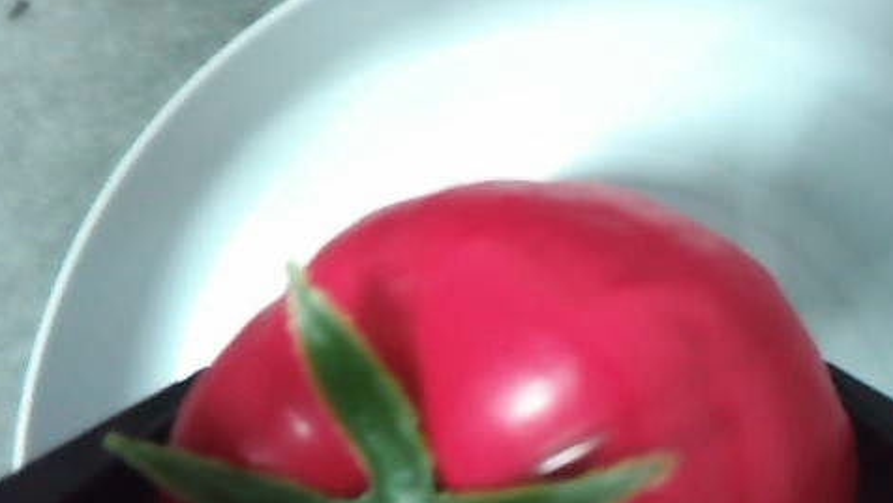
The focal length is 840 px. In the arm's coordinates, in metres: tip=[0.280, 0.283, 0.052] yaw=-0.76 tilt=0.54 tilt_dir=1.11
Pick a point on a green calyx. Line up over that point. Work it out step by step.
Green calyx: pixel (391, 502)
Spot straight below the gripper: (520, 392)
Offset right in the picture ≈ -0.003 m
Offset up in the picture ≈ -0.004 m
Picture right, in the arm's axes = (cos(yaw), sin(yaw)) = (cos(-0.76), sin(-0.76)) = (0.725, -0.689)
Picture up, in the arm's axes = (-sin(yaw), cos(yaw)) = (0.689, 0.725)
Move = offset right × picture right + offset up × picture up = -0.003 × (0.725, -0.689) + (-0.004) × (0.689, 0.725) = (-0.005, -0.001) m
Goal = tip + move = (0.280, 0.283) + (-0.005, -0.001) = (0.275, 0.282) m
Distance to move = √((-0.005)² + (-0.001)²) = 0.005 m
Lined up to begin with (within 0.02 m)? 0.005 < 0.02, so yes
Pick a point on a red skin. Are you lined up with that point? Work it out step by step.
Red skin: pixel (537, 398)
Spot straight below the gripper: (520, 392)
Offset right in the picture ≈ 0.009 m
Offset up in the picture ≈ 0.005 m
Picture right, in the arm's axes = (cos(yaw), sin(yaw)) = (cos(-0.76), sin(-0.76)) = (0.725, -0.689)
Picture up, in the arm's axes = (-sin(yaw), cos(yaw)) = (0.689, 0.725)
Move = offset right × picture right + offset up × picture up = 0.009 × (0.725, -0.689) + 0.005 × (0.689, 0.725) = (0.010, -0.003) m
Goal = tip + move = (0.280, 0.283) + (0.010, -0.003) = (0.290, 0.280) m
Distance to move = √(0.010² + (-0.003)²) = 0.010 m
Lined up (within 0.02 m)? 0.010 < 0.02, so yes
